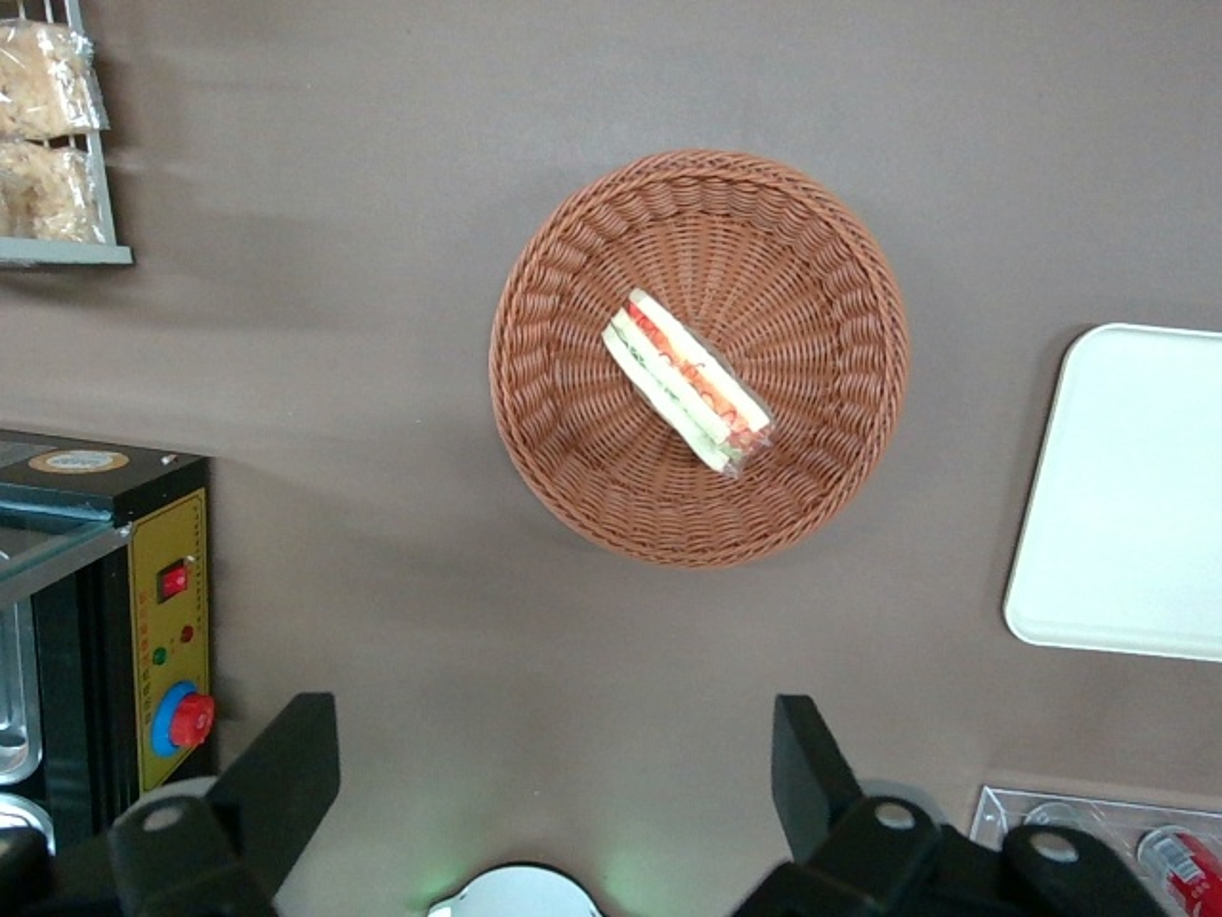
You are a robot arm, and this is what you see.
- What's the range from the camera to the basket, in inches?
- I'd estimate 23.0 inches.
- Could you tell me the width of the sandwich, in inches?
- Best guess: 2.0 inches.
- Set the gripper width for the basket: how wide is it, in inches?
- Close to 11.6 inches.
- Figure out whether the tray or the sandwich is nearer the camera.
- Should be the sandwich.
